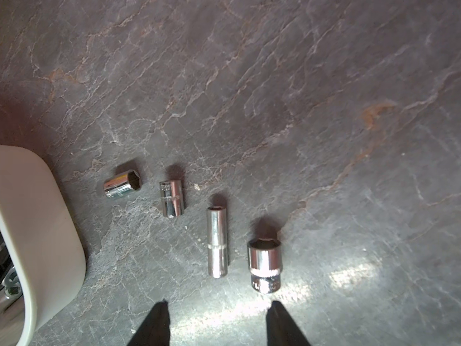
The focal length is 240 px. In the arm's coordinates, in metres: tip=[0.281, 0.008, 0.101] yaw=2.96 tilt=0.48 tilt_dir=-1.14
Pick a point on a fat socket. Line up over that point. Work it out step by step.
Fat socket: at (264, 265)
Going straight down, the gripper lands at: (247, 250)
Offset right in the picture ≈ 0.012 m
Offset up in the picture ≈ -0.006 m
Picture right, in the arm's axes = (cos(yaw), sin(yaw)) = (cos(2.96), sin(2.96)) = (-0.984, 0.181)
Picture up, in the arm's axes = (-sin(yaw), cos(yaw)) = (-0.181, -0.984)
Move = offset right × picture right + offset up × picture up = 0.012 × (-0.984, 0.181) + (-0.006) × (-0.181, -0.984) = (-0.011, 0.008) m
New position = tip + move = (0.281, 0.008) + (-0.011, 0.008) = (0.270, 0.016) m
Distance to move = √((-0.011)² + 0.008²) = 0.014 m
Lined up before the move (within 0.02 m)? 0.014 < 0.02, so yes
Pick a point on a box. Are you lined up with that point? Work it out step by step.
Box: at (42, 207)
Going straight down, the gripper lands at: (247, 250)
Offset right in the picture ≈ -0.162 m
Offset up in the picture ≈ 0.021 m
Picture right, in the arm's axes = (cos(yaw), sin(yaw)) = (cos(2.96), sin(2.96)) = (-0.984, 0.181)
Picture up, in the arm's axes = (-sin(yaw), cos(yaw)) = (-0.181, -0.984)
Move = offset right × picture right + offset up × picture up = -0.162 × (-0.984, 0.181) + 0.021 × (-0.181, -0.984) = (0.156, -0.050) m
New position = tip + move = (0.281, 0.008) + (0.156, -0.050) = (0.437, -0.042) m
Distance to move = √(0.156² + (-0.050)²) = 0.164 m
Lined up (within 0.02 m)? 0.164 ≥ 0.02, so no
